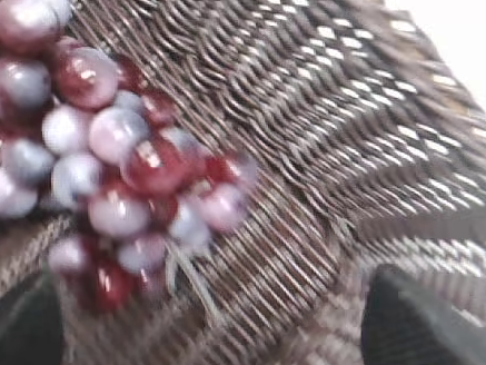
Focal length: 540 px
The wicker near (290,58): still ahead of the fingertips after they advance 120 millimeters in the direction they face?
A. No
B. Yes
A
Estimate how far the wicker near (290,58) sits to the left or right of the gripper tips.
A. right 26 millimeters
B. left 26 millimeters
A
